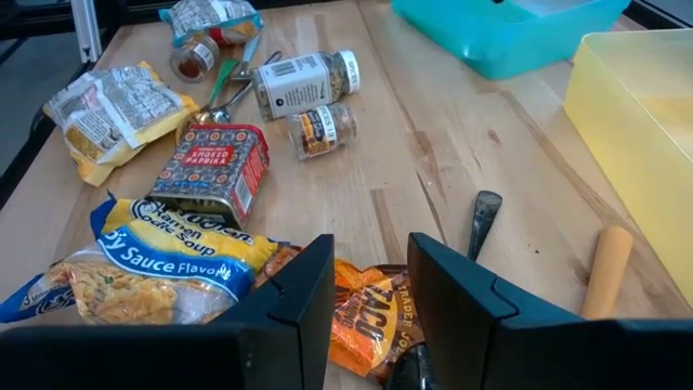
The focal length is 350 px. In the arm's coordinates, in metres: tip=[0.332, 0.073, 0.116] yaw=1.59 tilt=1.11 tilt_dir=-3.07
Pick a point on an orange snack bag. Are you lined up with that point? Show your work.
Orange snack bag: pixel (363, 309)
Where the gripper would land if lowered vertically: (387, 369)
Offset right in the image ≈ -0.012 m
Offset up in the image ≈ 0.033 m
Image right, in the arm's axes = (cos(yaw), sin(yaw)) = (cos(1.59), sin(1.59)) = (-0.019, 1.000)
Image up, in the arm's axes = (-sin(yaw), cos(yaw)) = (-1.000, -0.019)
Move = offset right × image right + offset up × image up = -0.012 × (-0.019, 1.000) + 0.033 × (-1.000, -0.019) = (-0.033, -0.013) m
New position = tip + move = (0.332, 0.073) + (-0.033, -0.013) = (0.299, 0.060) m
Length of the move = √((-0.033)² + (-0.013)²) = 0.035 m
Lined up (within 0.02 m)? 0.035 ≥ 0.02, so no
